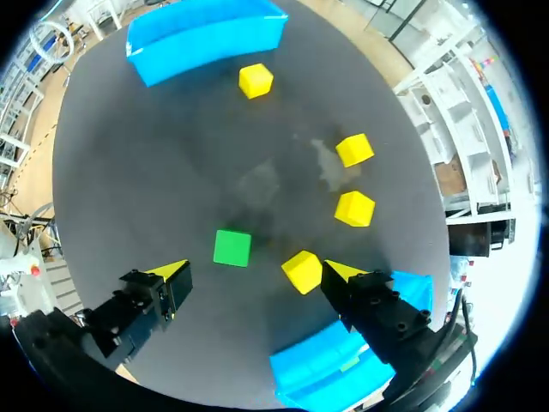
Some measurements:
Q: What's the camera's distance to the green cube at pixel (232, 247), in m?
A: 0.150
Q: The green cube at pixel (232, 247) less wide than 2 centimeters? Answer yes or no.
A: no
